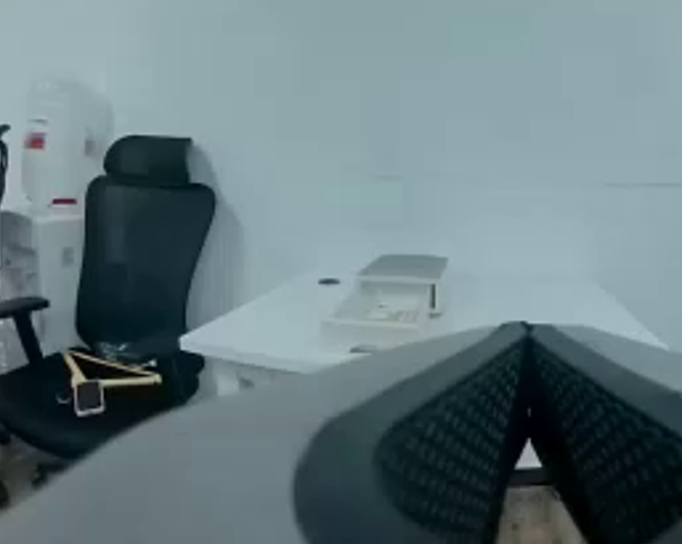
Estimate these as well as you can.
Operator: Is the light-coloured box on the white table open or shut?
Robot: Open
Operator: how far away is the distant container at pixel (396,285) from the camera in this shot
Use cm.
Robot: It's roughly 96.0 centimetres from the lens.
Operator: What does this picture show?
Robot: A gripper's dark textured fingers are in front of a white table with an open box on it, beside a black office chair holding a yellowish hanger-like object, in a room with pale walls.
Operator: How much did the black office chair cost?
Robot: Can't tell from the photo
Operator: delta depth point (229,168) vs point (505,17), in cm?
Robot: 41.0 centimetres, approximately.
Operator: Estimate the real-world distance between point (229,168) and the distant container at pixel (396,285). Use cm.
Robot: Roughly 78.2 centimetres.
